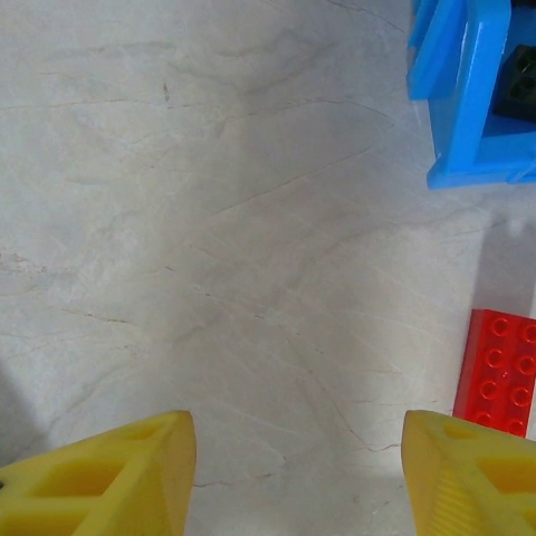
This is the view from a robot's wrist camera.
Which edge of the image, left or right, is the gripper closer to than the red lego at <497, 380> is?
A: right B: left
B
Which side of the frame should the arm head for if it wants to avoid the small black lego at <532, 89>: right or left?
A: left B: right
A
After applying np.flipud to the image, which would appear lower, the small black lego at <532, 89> or the red lego at <497, 380>?
A: the small black lego B: the red lego
A
